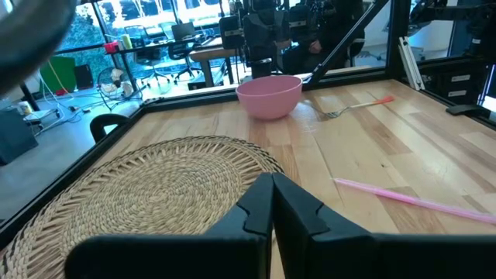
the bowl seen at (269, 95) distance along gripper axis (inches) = 16.4
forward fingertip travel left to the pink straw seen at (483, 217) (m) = 0.125
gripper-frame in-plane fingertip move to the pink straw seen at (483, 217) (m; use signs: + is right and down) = 0.237, 0.110
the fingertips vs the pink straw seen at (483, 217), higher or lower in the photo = higher
